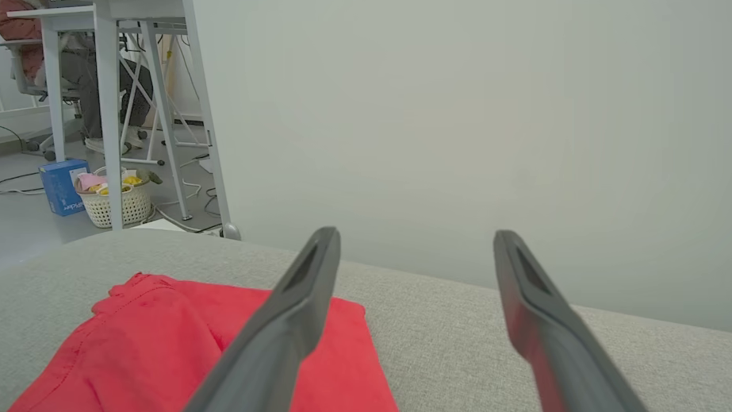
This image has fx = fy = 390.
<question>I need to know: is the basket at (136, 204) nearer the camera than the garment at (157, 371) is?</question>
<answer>No.</answer>
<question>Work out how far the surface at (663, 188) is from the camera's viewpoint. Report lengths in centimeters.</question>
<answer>46.4 cm.</answer>
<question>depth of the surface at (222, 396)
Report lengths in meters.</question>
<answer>0.065 m.</answer>
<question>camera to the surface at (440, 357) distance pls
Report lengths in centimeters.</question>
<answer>31.1 cm.</answer>
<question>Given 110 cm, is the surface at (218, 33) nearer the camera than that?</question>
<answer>Yes.</answer>
